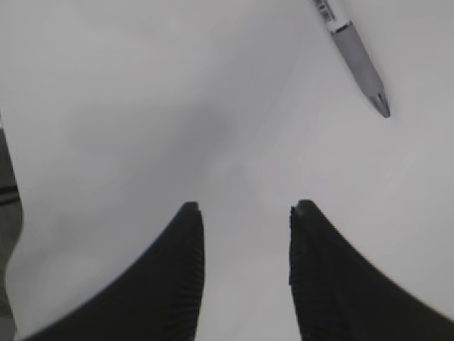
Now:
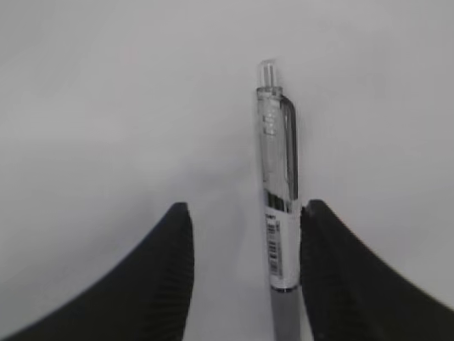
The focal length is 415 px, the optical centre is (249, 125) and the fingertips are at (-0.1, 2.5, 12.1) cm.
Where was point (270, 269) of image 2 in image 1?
[323, 18]
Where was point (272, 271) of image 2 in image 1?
[326, 19]
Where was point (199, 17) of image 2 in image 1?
out of view
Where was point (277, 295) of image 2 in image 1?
[337, 36]
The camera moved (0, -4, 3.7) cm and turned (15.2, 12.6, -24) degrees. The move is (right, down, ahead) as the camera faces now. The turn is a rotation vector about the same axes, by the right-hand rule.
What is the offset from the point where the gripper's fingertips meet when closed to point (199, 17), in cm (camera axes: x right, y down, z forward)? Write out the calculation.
Match in image 1: out of view, so can't triangulate
Depth by eye ≈ 18.2 cm
Right of the camera = (x − centre x) × depth ÷ focal length = (199 − 249) × 18.2 ÷ 415 = -2.2 cm
Down from the camera = (y − centre y) × depth ÷ focal length = (17 − 125) × 18.2 ÷ 415 = -4.7 cm
Offset = (right, down, depth) − fingertips = (-2.2, -4.7, 18.2) − (-0.1, 2.5, 12.1) = (-2.1, -7.2, 6.1) cm
If I closed now, would that point be between the fingertips? no
